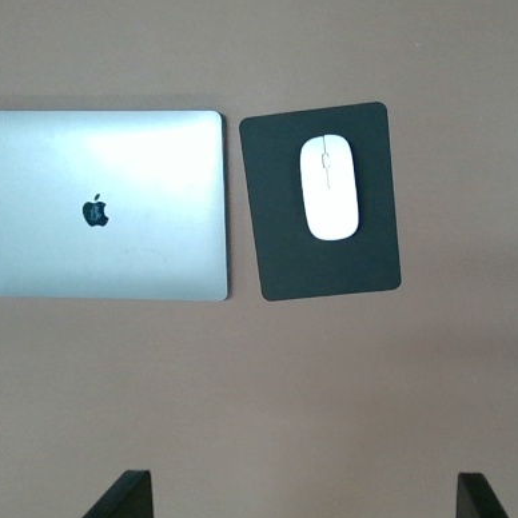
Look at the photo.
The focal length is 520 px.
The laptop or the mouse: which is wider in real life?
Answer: The laptop.
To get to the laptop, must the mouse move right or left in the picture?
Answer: Left.
